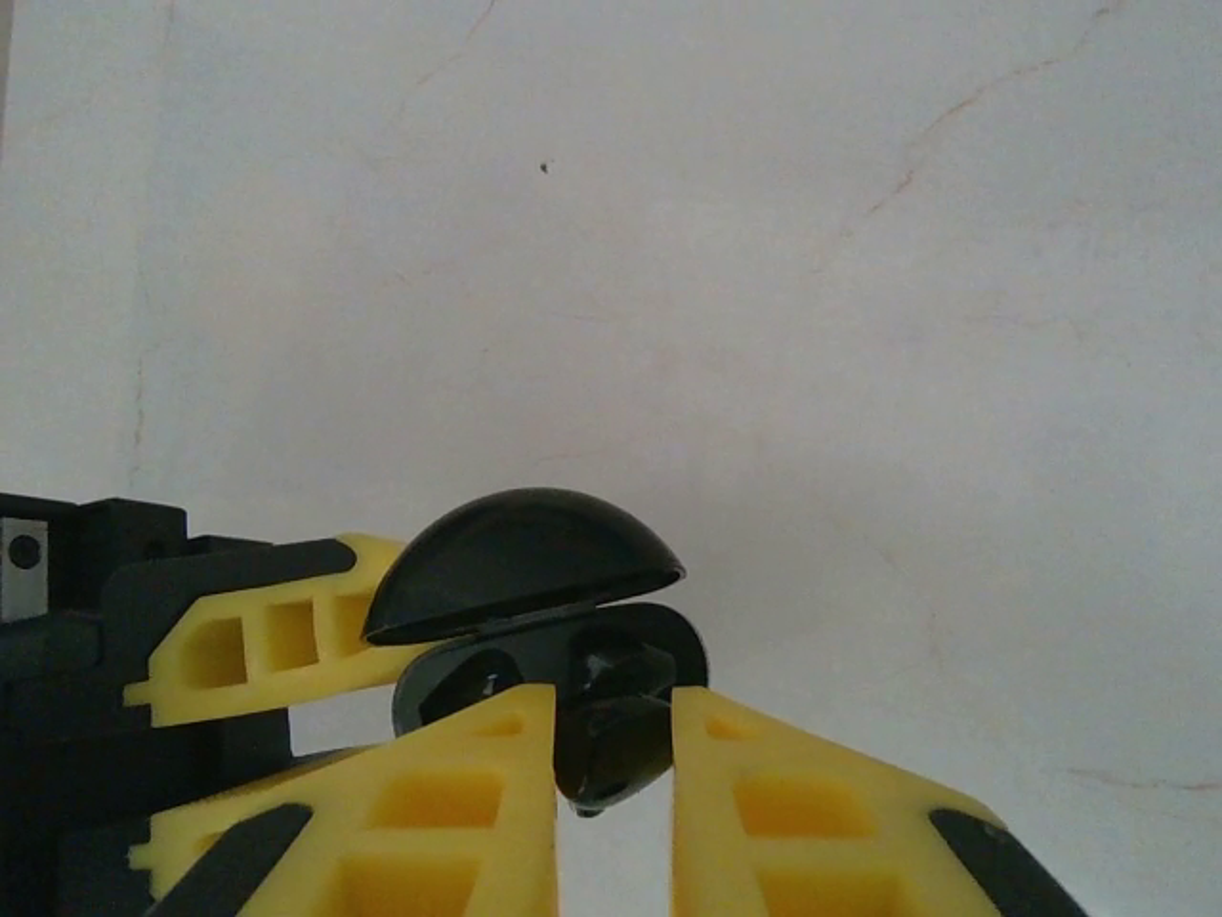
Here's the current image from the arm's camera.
- wondering how long the lid at (537,549) is
Give it in centimetres.
- 3.9 cm
- What does the lid at (537,549) measure across? Give it in centimetres.
- 1.7 cm
- I want to know how far the lid at (537,549) is from the camera. Give it in centimetres.
- 10.2 cm
